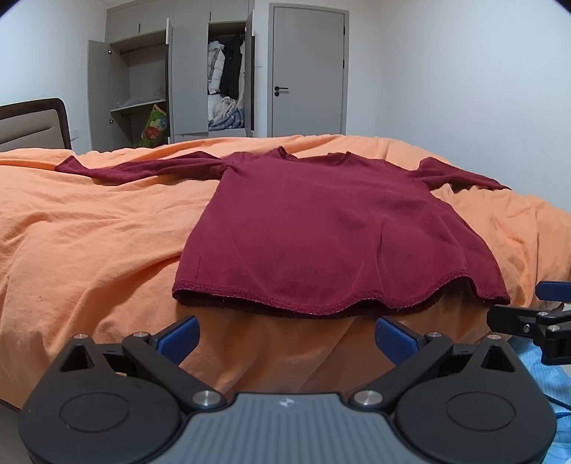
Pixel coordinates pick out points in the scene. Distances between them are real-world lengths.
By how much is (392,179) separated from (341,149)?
0.374m

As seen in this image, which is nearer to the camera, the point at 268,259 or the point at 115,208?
the point at 268,259

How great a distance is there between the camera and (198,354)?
185mm

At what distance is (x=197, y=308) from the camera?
0.648ft

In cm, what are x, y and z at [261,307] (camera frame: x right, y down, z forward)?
(-1.8, 5.5, 19.8)

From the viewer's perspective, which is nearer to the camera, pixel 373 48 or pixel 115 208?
pixel 115 208

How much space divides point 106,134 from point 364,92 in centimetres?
288.5

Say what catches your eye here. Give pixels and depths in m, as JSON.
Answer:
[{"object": "orange bedspread", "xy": [81, 232], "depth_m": 0.247}, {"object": "maroon long-sleeved shirt", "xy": [333, 224], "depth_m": 0.271}]

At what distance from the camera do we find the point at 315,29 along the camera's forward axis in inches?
93.64

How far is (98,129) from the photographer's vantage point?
2.252m

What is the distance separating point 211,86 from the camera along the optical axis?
260.7cm

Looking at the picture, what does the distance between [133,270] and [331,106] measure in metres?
3.035

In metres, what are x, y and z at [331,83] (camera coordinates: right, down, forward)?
(0.497, -1.630, 2.690)

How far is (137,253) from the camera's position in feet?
0.722

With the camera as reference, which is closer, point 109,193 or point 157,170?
point 109,193

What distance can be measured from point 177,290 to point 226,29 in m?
3.176

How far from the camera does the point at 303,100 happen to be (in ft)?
9.021

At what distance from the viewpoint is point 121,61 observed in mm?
2418
